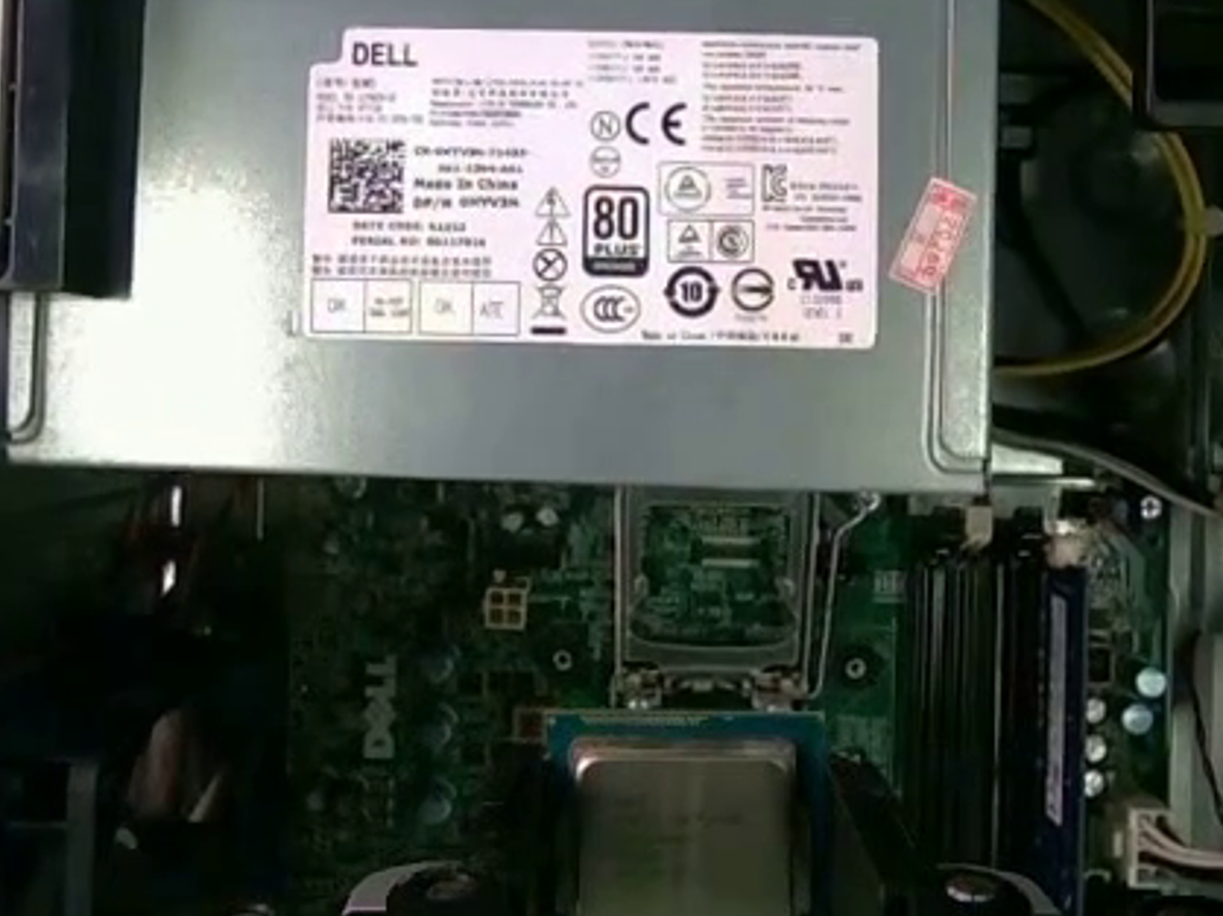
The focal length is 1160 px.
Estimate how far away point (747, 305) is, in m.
0.157
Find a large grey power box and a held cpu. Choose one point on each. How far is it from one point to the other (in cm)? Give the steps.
Large grey power box: pixel (536, 191), depth ~ 15.7 cm
Held cpu: pixel (686, 864), depth ~ 15.3 cm
Gap across the image ~ 9.2 cm
Depth gap = 15.7 - 15.3 = 0.4 cm
Straight-line distance = sqrt(gap across the image**2 + depth gap**2) = sqrt(9.2**2 + 0.4**2) = 9.2 cm
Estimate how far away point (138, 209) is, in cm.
15.7
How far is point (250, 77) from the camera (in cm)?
15.8
